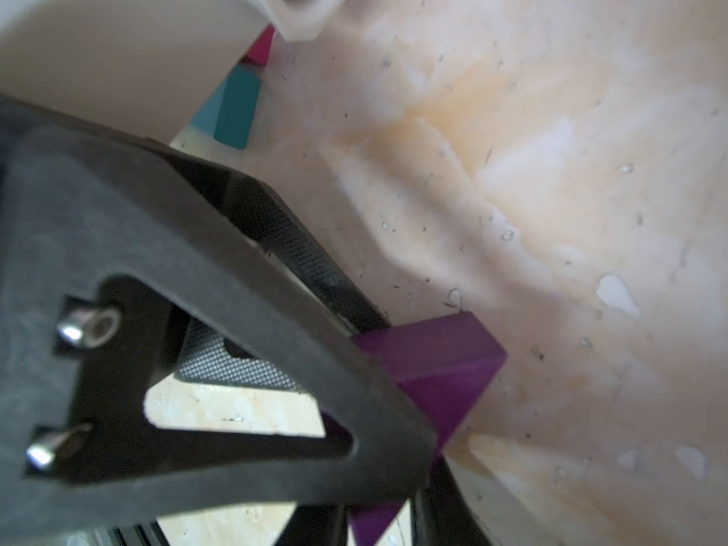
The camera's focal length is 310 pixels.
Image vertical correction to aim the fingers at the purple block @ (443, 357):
up
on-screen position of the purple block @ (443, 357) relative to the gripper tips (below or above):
above
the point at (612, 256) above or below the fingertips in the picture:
above
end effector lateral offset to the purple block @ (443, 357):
right: 1.5 cm
